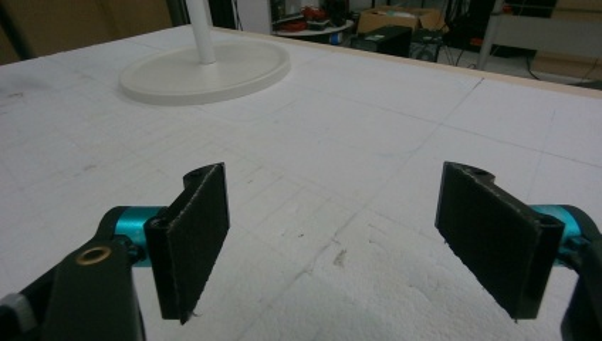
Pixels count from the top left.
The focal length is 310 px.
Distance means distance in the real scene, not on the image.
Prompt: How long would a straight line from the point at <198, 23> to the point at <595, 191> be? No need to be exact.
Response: around 394 mm

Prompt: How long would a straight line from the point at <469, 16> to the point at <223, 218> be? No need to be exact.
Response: around 2862 mm

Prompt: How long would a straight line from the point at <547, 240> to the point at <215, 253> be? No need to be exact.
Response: around 80 mm

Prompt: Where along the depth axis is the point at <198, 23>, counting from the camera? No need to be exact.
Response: around 362 mm

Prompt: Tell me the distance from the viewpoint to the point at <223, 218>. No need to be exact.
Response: around 97 mm

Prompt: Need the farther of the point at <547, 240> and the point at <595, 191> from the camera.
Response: the point at <595, 191>

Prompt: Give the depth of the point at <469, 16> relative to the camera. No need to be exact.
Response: around 2343 mm

